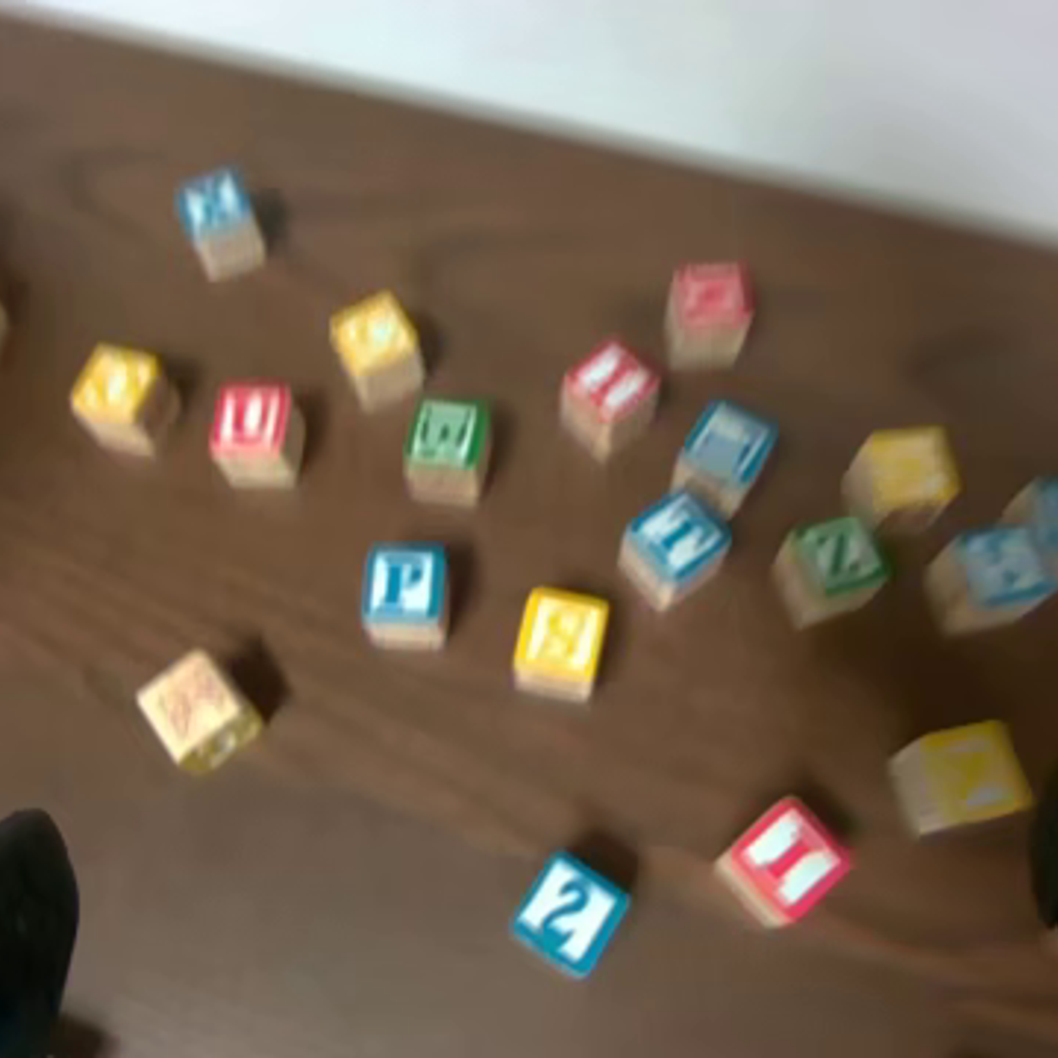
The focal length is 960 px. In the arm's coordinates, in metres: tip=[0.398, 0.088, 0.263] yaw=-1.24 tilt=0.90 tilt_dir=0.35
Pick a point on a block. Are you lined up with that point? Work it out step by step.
Block: pixel (574, 909)
Where the gripper would land, going straight down: (558, 970)
Offset right in the image: about 0.006 m
Offset up in the image: about 0.019 m
Image right, in the arm's axes = (cos(yaw), sin(yaw)) = (cos(-1.24), sin(-1.24)) = (0.325, -0.946)
Image up, in the arm's axes = (-sin(yaw), cos(yaw)) = (0.946, 0.325)
Move = offset right * image right + offset up * image up = 0.006 * (0.325, -0.946) + 0.019 * (0.946, 0.325) = (0.020, 0.000) m
New position = tip + move = (0.398, 0.088) + (0.020, 0.000) = (0.418, 0.088) m
Length of the move = sqrt(0.020^2 + 0.000^2) = 0.02000 m
Lined up (within 0.02 m)? 0.02000 >= 0.02, so no
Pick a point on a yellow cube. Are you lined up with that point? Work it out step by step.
Yellow cube: pixel (565, 618)
Where the gripper would land, going straight down: (558, 970)
Offset right in the image: about 0.003 m
Offset up in the image: about 0.120 m
Image right, in the arm's axes = (cos(yaw), sin(yaw)) = (cos(-1.24), sin(-1.24)) = (0.325, -0.946)
Image up, in the arm's axes = (-sin(yaw), cos(yaw)) = (0.946, 0.325)
Move = offset right * image right + offset up * image up = 0.003 * (0.325, -0.946) + 0.120 * (0.946, 0.325) = (0.114, 0.036) m
New position = tip + move = (0.398, 0.088) + (0.114, 0.036) = (0.512, 0.124) m
Length of the move = sqrt(0.114^2 + 0.036^2) = 0.120 m
Lined up (within 0.02 m)? 0.120 >= 0.02, so no
